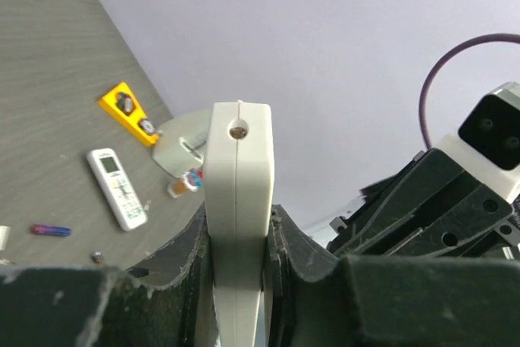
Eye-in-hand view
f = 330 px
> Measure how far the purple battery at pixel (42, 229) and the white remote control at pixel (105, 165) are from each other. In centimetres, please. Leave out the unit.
14.3
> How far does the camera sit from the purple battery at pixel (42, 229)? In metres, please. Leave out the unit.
0.378
